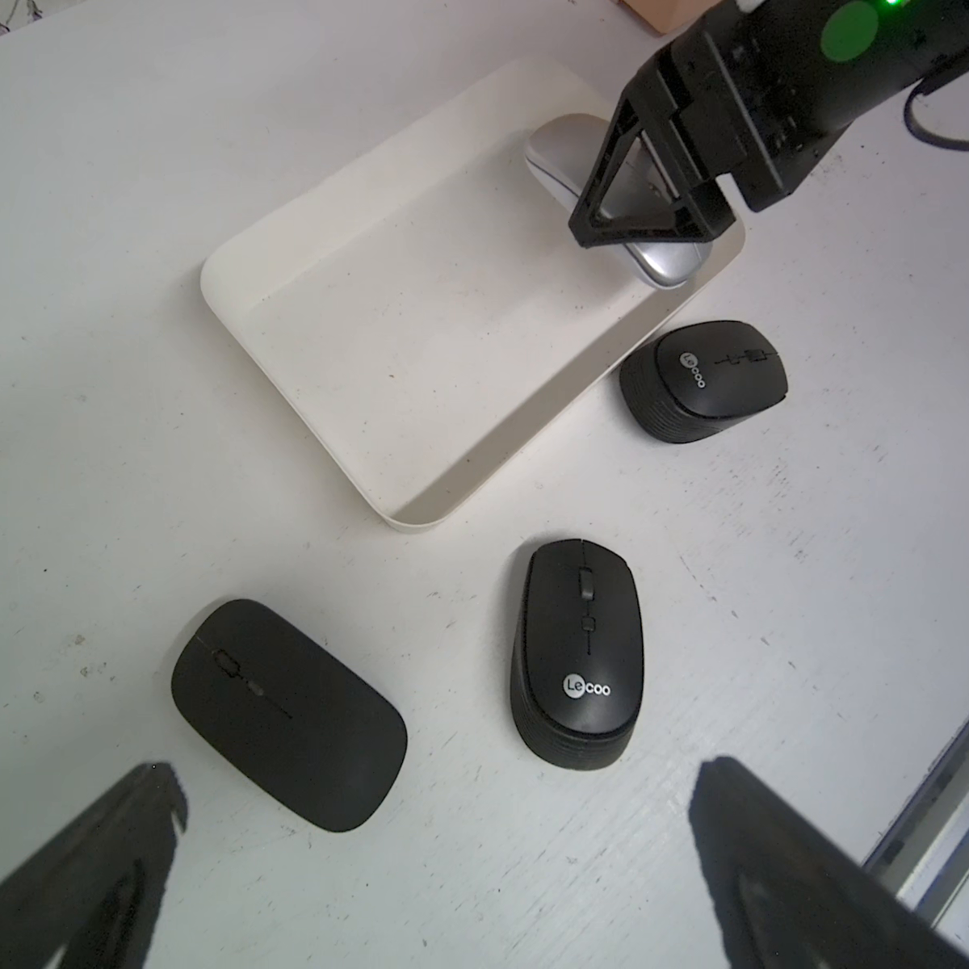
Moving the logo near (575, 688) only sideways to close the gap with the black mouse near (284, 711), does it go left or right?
left
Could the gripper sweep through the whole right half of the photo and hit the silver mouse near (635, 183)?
yes
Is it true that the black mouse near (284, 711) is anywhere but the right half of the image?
yes
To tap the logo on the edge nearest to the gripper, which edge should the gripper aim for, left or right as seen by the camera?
left
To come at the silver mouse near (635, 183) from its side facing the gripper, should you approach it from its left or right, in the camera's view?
left
